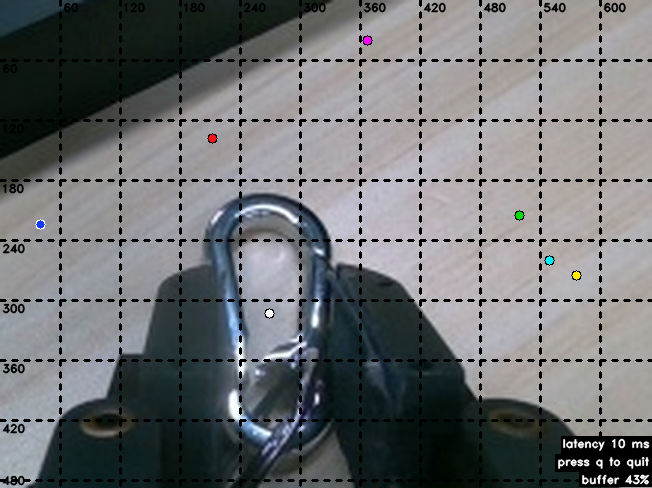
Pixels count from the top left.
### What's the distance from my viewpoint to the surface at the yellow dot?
13.5 centimeters

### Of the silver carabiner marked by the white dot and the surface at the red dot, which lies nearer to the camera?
The silver carabiner marked by the white dot

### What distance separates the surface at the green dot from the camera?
13.9 centimeters

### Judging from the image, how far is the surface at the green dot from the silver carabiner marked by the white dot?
6.3 centimeters

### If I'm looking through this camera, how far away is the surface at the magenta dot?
15.4 centimeters

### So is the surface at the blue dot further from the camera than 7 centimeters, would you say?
Yep

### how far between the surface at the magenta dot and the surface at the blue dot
8.4 centimeters

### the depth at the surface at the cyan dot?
13.5 centimeters

